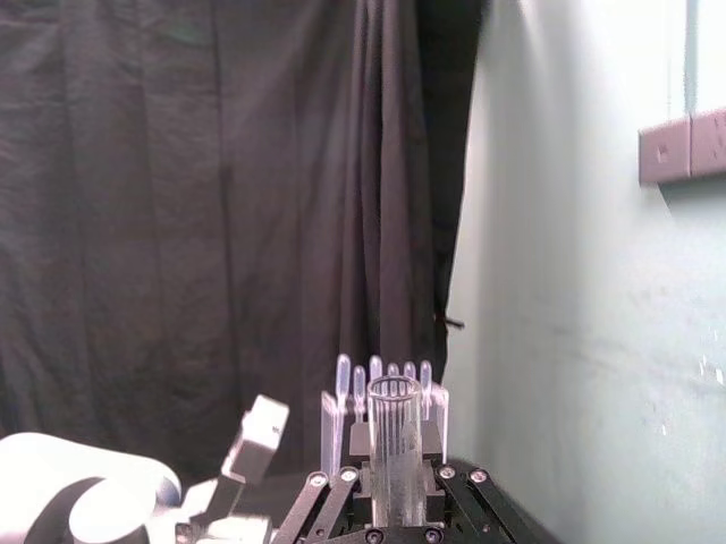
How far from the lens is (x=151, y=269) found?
3.954ft

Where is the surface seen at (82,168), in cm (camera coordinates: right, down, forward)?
(-75.6, -29.5, 117.4)

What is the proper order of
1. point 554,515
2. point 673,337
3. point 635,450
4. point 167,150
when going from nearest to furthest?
point 673,337, point 635,450, point 554,515, point 167,150

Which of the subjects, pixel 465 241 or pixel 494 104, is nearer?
pixel 494 104

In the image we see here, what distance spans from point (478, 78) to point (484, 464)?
1.163 metres

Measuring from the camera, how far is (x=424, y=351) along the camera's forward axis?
1006mm

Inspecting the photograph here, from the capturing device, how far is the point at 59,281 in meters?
1.192

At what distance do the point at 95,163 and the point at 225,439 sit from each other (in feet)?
2.708

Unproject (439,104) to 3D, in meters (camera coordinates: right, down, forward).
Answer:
(0.199, -0.481, 1.226)

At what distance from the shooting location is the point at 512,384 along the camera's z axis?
1.192 meters

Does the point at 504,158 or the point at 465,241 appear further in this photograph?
the point at 465,241

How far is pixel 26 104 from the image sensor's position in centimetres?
114.9

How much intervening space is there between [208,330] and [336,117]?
2.234 feet

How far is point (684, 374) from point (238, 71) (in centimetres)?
121.3

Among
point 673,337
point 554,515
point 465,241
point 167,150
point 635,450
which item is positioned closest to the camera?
point 673,337

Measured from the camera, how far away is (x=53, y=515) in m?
0.357

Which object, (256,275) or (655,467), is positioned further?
(256,275)

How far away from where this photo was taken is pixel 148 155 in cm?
118.2

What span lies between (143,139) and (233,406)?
76.3 centimetres

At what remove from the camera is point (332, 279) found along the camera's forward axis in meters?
1.175

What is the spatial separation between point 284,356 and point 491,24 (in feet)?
3.680

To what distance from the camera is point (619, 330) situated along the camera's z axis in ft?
2.766

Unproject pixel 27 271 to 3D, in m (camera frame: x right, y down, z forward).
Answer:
(-0.909, -0.021, 1.185)
